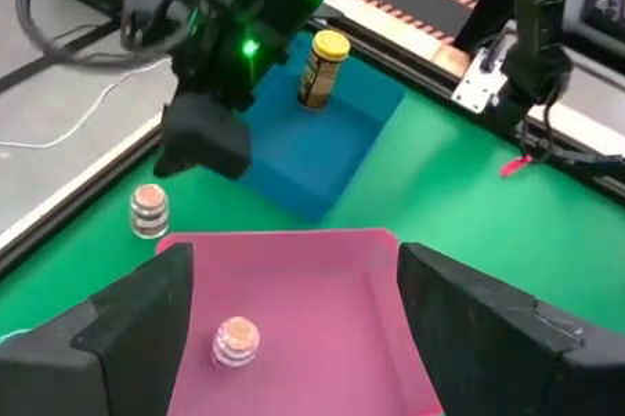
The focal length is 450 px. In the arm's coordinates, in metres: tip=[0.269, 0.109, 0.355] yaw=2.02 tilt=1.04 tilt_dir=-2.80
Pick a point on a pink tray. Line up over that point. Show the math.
Pink tray: at (333, 373)
Where the gripper would land: below the image
Gap right in the image: about 0.133 m
Gap up in the image: about 0.080 m
Image right, in the arm's axes = (cos(yaw), sin(yaw)) = (cos(2.02), sin(2.02)) = (-0.434, 0.901)
Image up, in the arm's axes = (-sin(yaw), cos(yaw)) = (-0.901, -0.434)
Move = gap right * image right + gap up * image up = 0.133 * (-0.434, 0.901) + 0.080 * (-0.901, -0.434) = (-0.130, 0.085) m
Goal = tip + move = (0.269, 0.109) + (-0.130, 0.085) = (0.139, 0.194) m
Distance to move = sqrt((-0.130)^2 + 0.085^2) = 0.155 m
Lined up to begin with (within 0.02 m)? 0.155 >= 0.02, so no
